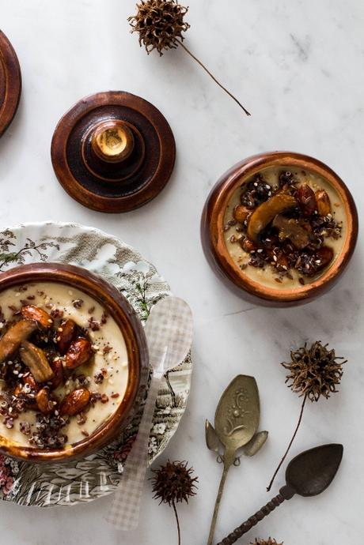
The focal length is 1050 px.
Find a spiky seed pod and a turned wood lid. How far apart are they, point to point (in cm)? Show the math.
Spiky seed pod: pixel (311, 378), depth ≈ 72.8 cm
Turned wood lid: pixel (112, 151), depth ≈ 72.5 cm
Offset across the image ≈ 21.0 cm
Depth offset = 72.8 - 72.5 = 0.3 cm
Distance = √(offset across the image² + depth offset²) = √(21.0² + 0.3²) = 21.0 cm
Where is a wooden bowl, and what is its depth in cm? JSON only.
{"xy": [223, 254], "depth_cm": 69.7}
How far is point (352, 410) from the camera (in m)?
0.761
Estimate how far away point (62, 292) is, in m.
0.656
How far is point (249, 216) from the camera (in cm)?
70.2
